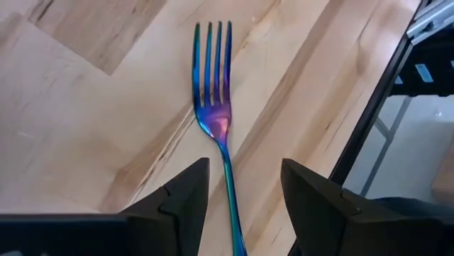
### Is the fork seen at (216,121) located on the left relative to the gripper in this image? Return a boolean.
True

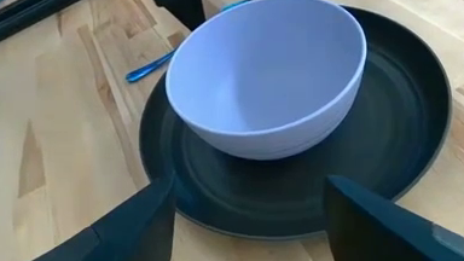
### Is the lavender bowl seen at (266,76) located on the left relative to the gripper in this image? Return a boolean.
False

